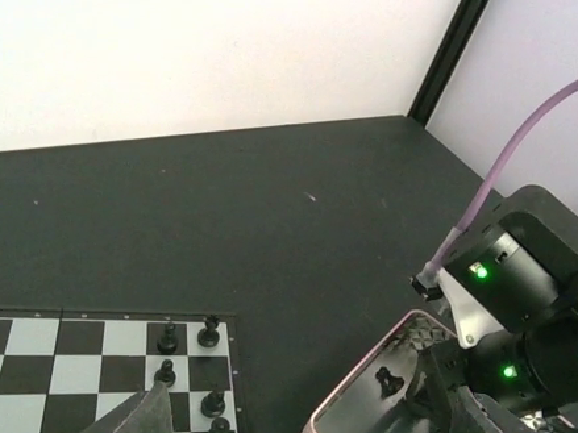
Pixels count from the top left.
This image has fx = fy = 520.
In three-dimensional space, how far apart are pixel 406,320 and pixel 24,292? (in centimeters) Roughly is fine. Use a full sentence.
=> The distance of pixel 406,320 from pixel 24,292 is about 32 cm.
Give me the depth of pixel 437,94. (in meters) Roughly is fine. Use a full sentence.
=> In this image, the depth of pixel 437,94 is roughly 0.89 m.
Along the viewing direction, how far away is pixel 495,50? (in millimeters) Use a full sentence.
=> The z-distance from the camera to pixel 495,50 is 798 mm.
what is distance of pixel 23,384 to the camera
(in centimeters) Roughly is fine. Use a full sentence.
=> Measured from the camera, pixel 23,384 is 35 cm away.
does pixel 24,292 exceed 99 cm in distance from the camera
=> no
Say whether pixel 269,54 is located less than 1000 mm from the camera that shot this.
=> yes
